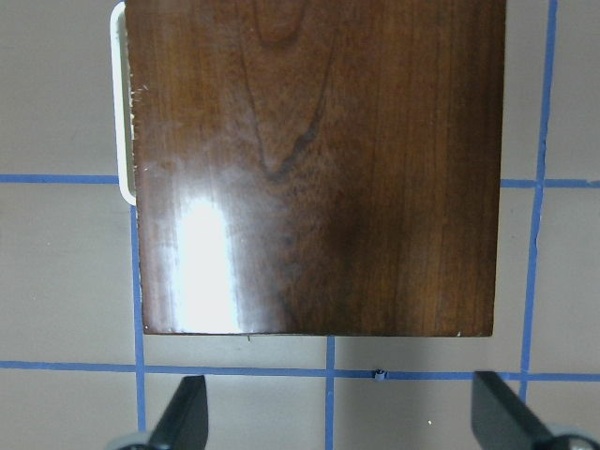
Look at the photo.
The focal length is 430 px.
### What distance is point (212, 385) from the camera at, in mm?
551 millimetres.

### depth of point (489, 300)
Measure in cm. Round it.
31 centimetres.

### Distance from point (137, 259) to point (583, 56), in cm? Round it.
57 centimetres.

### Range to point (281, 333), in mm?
316 millimetres.

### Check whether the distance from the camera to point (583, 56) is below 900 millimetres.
Yes.

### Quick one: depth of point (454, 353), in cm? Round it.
54 centimetres.

